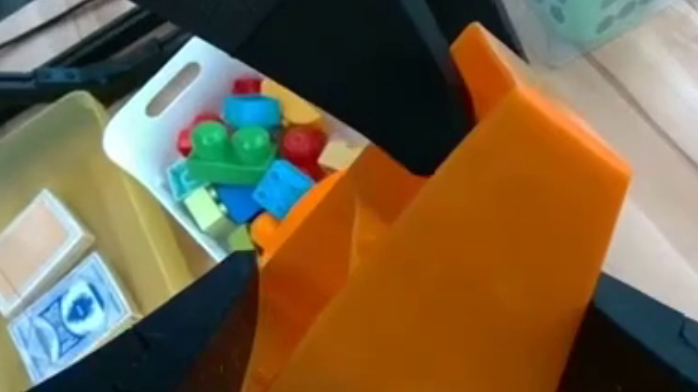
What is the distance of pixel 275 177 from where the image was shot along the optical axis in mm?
412

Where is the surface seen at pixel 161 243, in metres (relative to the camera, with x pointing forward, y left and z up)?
(0.457, 0.143, -0.036)

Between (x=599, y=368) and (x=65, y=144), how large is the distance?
1.730ft

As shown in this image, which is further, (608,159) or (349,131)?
(349,131)

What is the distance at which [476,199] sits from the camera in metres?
0.078

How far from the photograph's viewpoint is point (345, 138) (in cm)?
44.8

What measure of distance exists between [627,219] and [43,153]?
1.552 feet

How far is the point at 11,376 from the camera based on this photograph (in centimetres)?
46.3

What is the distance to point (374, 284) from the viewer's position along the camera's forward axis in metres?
0.081

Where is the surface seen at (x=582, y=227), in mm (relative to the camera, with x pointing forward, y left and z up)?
(80, -31, -4)

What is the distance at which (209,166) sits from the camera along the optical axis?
0.440 m

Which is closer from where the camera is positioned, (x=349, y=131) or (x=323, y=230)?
(x=323, y=230)

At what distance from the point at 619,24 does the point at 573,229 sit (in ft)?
1.383

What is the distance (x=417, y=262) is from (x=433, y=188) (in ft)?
0.034

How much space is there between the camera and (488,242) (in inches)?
3.15

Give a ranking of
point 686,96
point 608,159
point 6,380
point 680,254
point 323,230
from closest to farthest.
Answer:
1. point 608,159
2. point 323,230
3. point 680,254
4. point 686,96
5. point 6,380

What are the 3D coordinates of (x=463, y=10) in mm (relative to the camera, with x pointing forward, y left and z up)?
(141, -27, 44)

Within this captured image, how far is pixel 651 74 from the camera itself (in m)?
0.440

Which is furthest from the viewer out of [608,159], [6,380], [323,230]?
[6,380]

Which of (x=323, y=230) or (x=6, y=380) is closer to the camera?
(x=323, y=230)

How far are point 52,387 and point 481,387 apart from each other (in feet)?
0.188

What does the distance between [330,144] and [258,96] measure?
0.244 ft

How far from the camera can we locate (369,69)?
0.087m
